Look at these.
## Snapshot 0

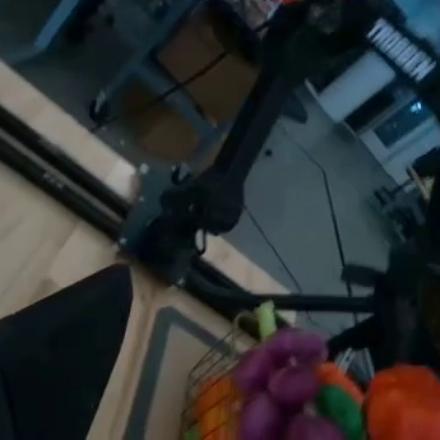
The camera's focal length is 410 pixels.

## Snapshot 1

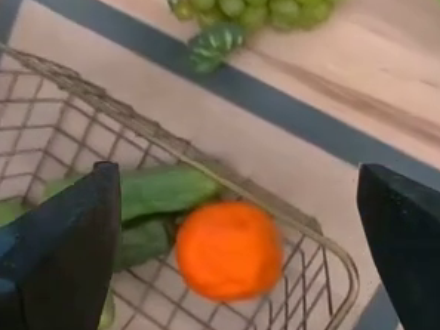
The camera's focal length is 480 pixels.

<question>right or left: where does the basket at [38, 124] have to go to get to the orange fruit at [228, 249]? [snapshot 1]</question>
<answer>right</answer>
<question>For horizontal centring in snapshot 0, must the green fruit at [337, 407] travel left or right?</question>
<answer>left</answer>
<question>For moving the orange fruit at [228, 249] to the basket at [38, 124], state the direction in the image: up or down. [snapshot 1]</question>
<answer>up</answer>
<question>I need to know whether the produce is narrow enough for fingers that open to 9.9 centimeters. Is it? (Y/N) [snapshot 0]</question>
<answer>Y</answer>
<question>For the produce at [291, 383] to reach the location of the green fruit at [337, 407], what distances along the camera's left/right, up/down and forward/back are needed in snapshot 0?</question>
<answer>right: 5.2 centimeters, then down: 4.3 centimeters, then forward: 4.3 centimeters</answer>
